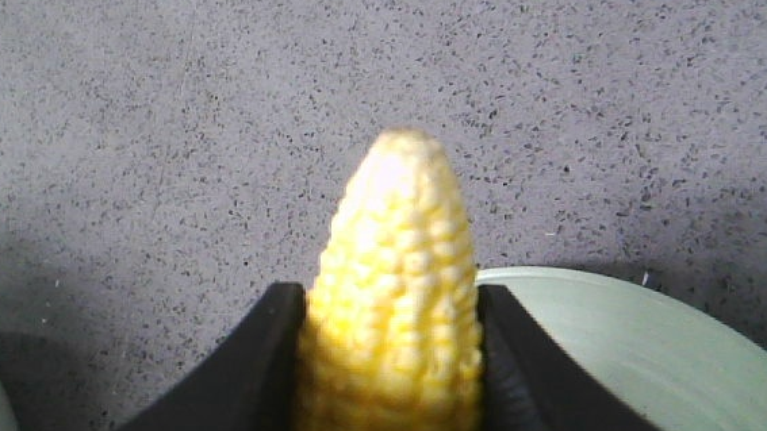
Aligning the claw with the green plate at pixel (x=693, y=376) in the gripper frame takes 3.3 inches right and 1.9 inches down.
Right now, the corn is 1.3 inches from the gripper tips.
